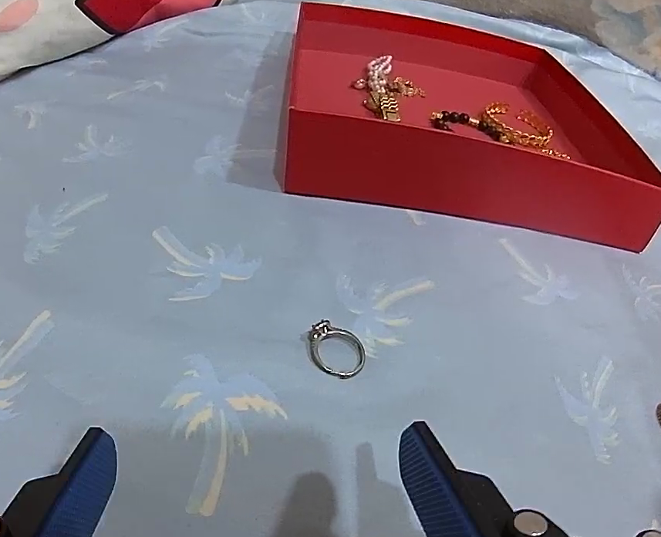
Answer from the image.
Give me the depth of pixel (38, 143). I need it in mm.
256 millimeters
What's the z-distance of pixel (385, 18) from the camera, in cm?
39.2 centimeters
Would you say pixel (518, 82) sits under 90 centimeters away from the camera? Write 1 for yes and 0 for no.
1
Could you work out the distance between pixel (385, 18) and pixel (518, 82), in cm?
14.8 centimeters
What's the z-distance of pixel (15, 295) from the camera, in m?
0.171 meters
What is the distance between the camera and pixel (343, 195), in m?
0.247 meters
